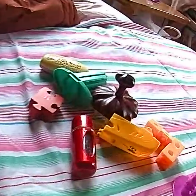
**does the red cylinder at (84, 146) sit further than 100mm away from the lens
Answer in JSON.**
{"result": true}

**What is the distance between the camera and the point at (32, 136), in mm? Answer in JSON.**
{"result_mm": 228}

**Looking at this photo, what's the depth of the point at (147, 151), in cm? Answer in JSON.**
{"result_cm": 25}

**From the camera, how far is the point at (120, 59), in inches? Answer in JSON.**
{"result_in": 18}

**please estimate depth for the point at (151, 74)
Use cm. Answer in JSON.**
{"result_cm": 44}

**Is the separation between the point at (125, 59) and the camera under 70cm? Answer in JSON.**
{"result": true}

